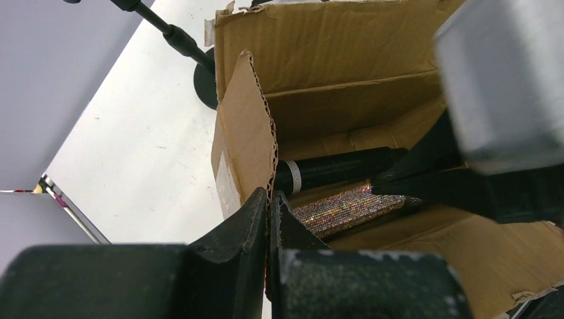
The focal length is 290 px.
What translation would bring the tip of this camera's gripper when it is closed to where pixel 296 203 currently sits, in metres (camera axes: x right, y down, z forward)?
(0.025, 0.031, 0.193)

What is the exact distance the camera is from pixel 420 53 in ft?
0.725

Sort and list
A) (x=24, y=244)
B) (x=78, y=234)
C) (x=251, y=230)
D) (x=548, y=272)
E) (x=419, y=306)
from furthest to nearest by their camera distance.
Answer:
1. (x=78, y=234)
2. (x=24, y=244)
3. (x=548, y=272)
4. (x=251, y=230)
5. (x=419, y=306)

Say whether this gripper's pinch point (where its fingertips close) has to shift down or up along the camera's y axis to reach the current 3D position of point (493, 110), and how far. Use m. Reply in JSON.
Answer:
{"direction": "up", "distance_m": 0.029}

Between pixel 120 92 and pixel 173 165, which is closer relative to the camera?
pixel 173 165

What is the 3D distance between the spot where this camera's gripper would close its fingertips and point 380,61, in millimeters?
143

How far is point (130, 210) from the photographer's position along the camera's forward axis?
50.3 cm

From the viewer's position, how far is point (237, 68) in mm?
165

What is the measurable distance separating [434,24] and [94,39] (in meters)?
0.542

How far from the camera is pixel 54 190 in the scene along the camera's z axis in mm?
576

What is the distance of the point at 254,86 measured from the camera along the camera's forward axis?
0.152 metres

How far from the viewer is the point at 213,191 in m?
0.463

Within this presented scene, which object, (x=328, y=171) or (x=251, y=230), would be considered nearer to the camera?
(x=251, y=230)

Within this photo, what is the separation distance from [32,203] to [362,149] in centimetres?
62.1

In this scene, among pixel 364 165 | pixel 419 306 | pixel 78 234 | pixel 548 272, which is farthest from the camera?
pixel 78 234

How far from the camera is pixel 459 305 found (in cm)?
3.0

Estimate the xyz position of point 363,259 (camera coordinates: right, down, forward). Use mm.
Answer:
(9, 11, 32)

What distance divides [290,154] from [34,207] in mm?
532

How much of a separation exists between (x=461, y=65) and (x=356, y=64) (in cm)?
15.6

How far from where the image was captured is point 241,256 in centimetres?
6.4

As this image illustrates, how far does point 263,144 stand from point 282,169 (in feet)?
0.496

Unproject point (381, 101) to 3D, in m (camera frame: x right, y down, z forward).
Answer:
(0.096, -0.059, 0.274)

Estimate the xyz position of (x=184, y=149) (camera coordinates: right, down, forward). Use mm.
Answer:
(-161, -22, 484)

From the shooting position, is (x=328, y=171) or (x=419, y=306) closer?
(x=419, y=306)

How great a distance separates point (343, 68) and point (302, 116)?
67 millimetres

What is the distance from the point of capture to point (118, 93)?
531 mm

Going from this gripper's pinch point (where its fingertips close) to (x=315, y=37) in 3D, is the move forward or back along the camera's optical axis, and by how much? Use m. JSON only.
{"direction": "forward", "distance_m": 0.038}
